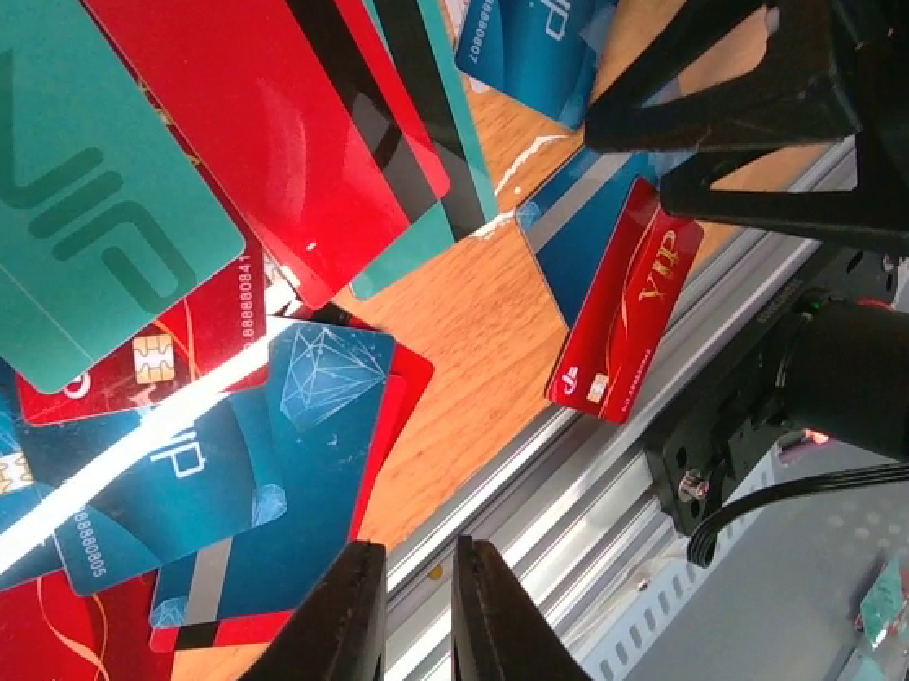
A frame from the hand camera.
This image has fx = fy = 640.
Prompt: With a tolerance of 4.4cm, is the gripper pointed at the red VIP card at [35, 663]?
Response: no

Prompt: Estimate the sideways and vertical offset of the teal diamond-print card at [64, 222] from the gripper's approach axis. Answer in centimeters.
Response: left: 7.1cm, up: 4.0cm

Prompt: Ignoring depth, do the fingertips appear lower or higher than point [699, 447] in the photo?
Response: lower

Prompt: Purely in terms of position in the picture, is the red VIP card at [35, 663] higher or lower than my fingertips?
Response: lower

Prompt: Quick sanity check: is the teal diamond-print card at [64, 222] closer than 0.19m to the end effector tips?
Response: yes

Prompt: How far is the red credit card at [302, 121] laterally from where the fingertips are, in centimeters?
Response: left: 2.8cm

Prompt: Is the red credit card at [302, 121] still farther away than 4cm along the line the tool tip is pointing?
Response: yes

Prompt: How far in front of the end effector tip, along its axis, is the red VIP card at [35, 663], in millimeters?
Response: 29mm

